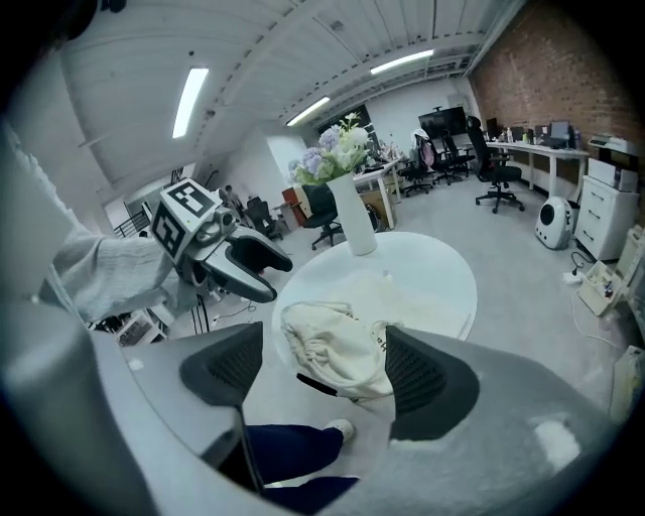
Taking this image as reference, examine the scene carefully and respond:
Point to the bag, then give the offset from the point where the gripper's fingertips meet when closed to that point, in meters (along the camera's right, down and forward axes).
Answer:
[338, 347], offset (0.028, 0.073, 0.072)

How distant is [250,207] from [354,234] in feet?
10.061

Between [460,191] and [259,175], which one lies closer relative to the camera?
[460,191]

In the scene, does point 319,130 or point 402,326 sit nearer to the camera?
point 402,326

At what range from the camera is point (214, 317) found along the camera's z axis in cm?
165.8

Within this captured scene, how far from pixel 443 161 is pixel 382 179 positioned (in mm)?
2319

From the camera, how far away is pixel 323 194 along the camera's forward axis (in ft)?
7.071

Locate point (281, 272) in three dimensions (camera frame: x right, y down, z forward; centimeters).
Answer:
(-56.9, 31.2, 208.5)

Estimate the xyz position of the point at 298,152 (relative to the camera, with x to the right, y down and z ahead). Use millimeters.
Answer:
(-641, -2668, 3736)

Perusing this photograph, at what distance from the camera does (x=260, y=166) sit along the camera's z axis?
338.2 cm

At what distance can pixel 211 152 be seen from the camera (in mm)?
2895

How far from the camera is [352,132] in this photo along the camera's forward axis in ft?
0.952

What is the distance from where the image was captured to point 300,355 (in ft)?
0.607

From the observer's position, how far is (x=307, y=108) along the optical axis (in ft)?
8.148

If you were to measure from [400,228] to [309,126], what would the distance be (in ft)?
15.082

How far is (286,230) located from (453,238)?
3379mm

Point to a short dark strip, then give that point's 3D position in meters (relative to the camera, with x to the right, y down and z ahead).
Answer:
(316, 385), at (-0.008, 0.212, 0.193)

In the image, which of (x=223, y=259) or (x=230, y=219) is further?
(x=230, y=219)

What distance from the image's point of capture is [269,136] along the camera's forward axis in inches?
119.76
